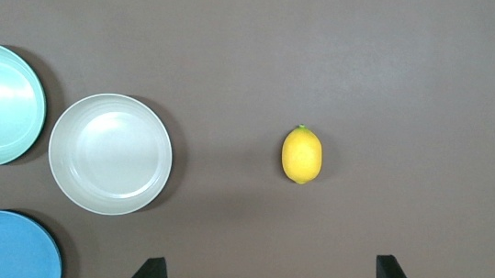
How far forward must the end effector still travel before its fingertips draw even with the lemon @ [303, 148]?
[A] 9.0 inches
[B] 14.8 inches
[B] 14.8 inches
Left or right of the gripper: the lemon @ [303, 148]?
[A] right
[B] left
[A] right
